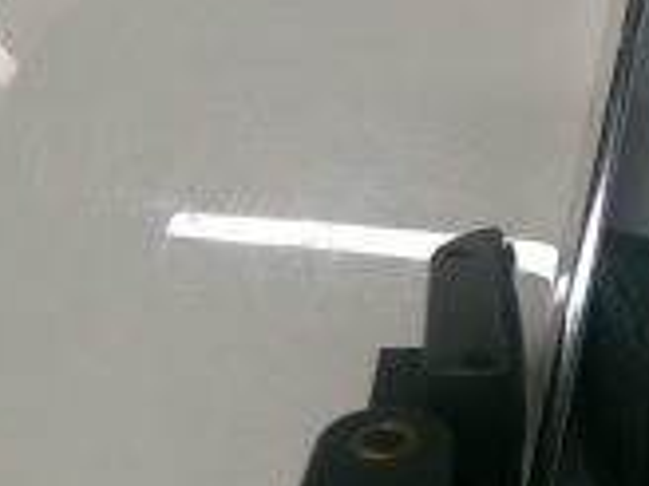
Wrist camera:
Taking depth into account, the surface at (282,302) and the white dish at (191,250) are 22 mm apart.
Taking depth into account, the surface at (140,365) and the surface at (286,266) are 29 mm apart.
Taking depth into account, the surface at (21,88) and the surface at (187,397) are 81 mm apart.
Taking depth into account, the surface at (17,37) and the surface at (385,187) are 103 mm apart.
